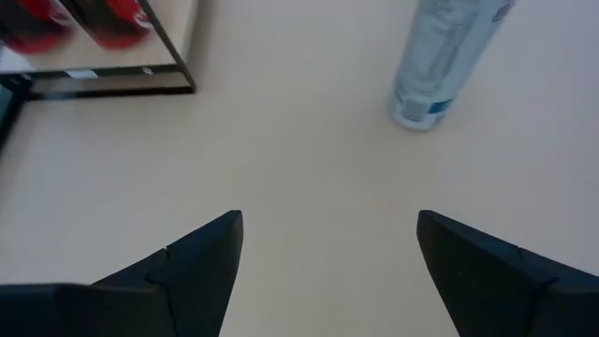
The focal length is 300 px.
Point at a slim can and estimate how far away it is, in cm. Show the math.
Location: (440, 65)
Opposite edges: (410, 33), (472, 71)
Apparent size = sqrt((472 - 410)^2 + (71 - 33)^2) = 73 px
Physical size ≈ 5.1 cm
Depth = focal length * physical size / apparent size = 300 * 5.1 / 73 = 21.0 cm
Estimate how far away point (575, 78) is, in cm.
31.3
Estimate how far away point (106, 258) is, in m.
0.27
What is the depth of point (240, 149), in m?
0.30
